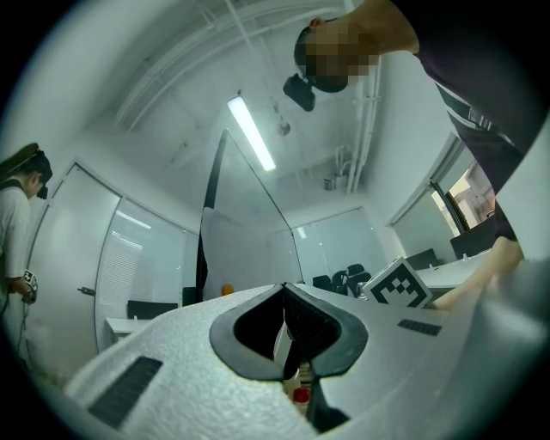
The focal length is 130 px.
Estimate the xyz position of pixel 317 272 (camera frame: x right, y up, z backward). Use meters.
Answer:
(0.792, -1.069, -2.465)

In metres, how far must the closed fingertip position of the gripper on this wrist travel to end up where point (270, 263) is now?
0.35

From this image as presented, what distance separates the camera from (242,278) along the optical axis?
0.29 m

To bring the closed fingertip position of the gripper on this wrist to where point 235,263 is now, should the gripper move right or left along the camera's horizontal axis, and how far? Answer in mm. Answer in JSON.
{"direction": "left", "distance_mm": 106}

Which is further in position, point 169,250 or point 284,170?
point 284,170

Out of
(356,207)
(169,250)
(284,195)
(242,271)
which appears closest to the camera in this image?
(242,271)

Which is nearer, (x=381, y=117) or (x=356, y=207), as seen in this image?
(x=381, y=117)

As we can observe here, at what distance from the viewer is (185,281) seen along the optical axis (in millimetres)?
2019

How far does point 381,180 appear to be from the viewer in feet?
7.08

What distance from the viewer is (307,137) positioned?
235.8 cm

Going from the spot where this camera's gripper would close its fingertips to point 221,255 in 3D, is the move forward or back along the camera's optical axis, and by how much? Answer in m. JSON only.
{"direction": "forward", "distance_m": 0.136}

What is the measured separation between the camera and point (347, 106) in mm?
1768

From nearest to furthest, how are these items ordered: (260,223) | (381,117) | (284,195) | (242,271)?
(242,271)
(260,223)
(381,117)
(284,195)

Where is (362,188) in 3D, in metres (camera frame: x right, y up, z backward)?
(2.100, 0.790, -2.887)

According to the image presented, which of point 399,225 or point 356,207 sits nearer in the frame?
point 399,225

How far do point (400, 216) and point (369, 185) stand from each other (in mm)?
1002

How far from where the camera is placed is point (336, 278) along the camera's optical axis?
5.027 feet

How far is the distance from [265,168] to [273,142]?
75.2 cm

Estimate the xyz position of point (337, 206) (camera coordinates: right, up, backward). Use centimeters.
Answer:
(139.1, 31.7, -290.7)

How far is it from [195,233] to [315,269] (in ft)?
8.95

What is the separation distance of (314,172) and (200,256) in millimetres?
3403

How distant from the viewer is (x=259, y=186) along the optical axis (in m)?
0.74

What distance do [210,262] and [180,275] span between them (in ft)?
8.66

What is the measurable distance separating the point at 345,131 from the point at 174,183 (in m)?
3.91

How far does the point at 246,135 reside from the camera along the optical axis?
157.5 cm

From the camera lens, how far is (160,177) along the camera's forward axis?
6.865ft

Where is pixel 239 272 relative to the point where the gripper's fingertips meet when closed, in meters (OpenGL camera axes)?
(-0.099, -0.070, -0.175)
